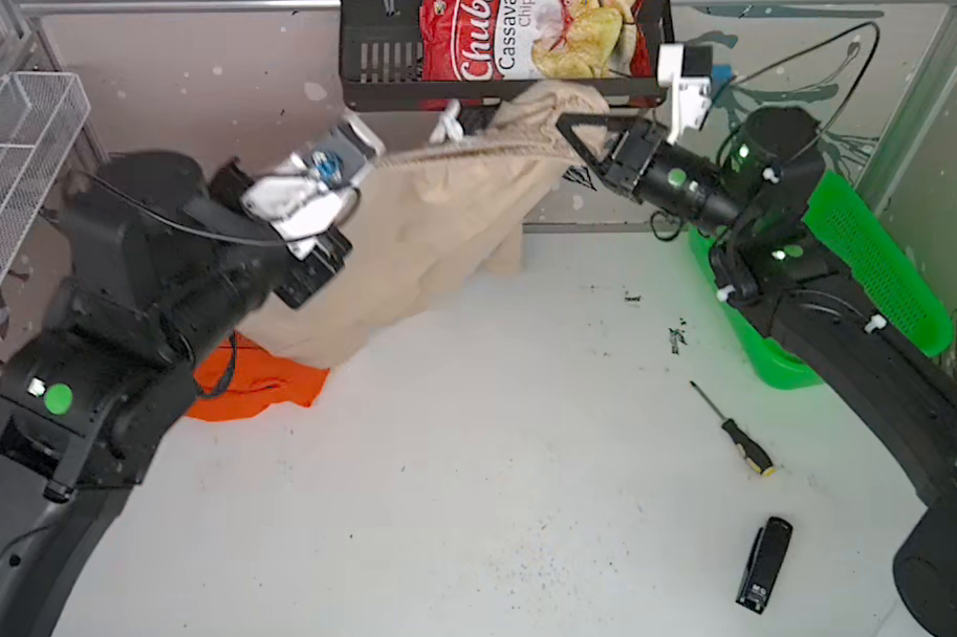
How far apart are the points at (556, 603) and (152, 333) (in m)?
0.629
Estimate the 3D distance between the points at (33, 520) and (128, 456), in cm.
5.1
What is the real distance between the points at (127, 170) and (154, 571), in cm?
65.6
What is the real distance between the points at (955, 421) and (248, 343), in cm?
77.4
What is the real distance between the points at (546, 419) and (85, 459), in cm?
70.3
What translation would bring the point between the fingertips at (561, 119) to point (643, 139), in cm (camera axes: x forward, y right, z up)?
-7.1, 6.0, -3.3
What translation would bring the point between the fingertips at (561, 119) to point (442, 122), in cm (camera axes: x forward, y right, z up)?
-6.6, -11.2, -1.7
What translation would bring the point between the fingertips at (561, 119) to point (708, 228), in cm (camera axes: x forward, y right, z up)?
-5.7, 12.0, -10.9
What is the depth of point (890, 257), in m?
1.077
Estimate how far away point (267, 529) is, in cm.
91.2
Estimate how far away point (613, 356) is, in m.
1.080
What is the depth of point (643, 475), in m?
0.981
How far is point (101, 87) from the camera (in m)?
1.077
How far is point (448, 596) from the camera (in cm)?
86.2
